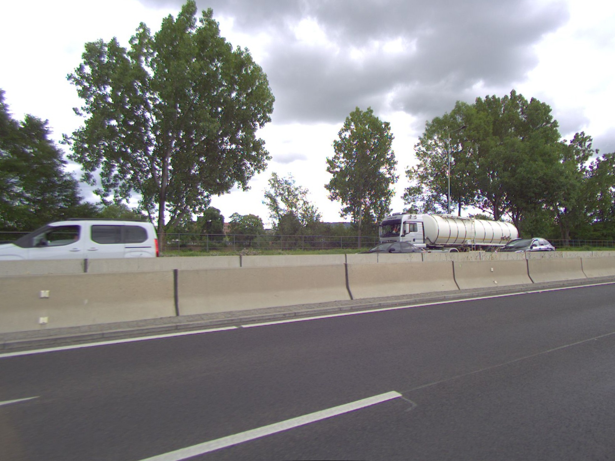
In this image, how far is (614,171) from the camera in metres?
55.3

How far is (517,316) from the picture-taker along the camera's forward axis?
675 centimetres

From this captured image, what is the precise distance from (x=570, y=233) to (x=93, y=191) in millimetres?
74498

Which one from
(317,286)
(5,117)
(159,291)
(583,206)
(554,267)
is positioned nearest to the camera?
(159,291)

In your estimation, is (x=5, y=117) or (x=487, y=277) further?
(x=5, y=117)

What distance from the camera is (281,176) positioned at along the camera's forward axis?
3844 cm

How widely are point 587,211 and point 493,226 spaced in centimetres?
5244

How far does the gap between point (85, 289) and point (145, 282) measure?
31.7 inches

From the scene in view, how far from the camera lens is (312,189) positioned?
4020 centimetres

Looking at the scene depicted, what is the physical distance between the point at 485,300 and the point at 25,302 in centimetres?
846

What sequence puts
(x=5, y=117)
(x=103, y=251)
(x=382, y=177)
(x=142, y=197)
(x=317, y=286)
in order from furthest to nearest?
(x=382, y=177)
(x=142, y=197)
(x=5, y=117)
(x=103, y=251)
(x=317, y=286)

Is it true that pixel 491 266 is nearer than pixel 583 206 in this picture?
Yes

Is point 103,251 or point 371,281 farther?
point 103,251

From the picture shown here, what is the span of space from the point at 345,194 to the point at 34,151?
2499 centimetres

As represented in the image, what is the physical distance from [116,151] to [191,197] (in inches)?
298

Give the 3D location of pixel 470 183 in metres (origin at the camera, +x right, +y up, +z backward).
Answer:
(18.09, 5.05, -41.02)

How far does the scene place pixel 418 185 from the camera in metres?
46.2

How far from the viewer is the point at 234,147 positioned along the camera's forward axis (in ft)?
102

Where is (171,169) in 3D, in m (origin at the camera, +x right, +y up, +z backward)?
(-10.63, 4.57, -30.34)

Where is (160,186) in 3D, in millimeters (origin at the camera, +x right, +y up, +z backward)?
(-11287, 3271, -29744)

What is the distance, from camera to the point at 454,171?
39327 mm

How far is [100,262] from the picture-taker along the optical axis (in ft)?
28.3

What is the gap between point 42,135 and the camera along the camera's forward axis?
26822mm
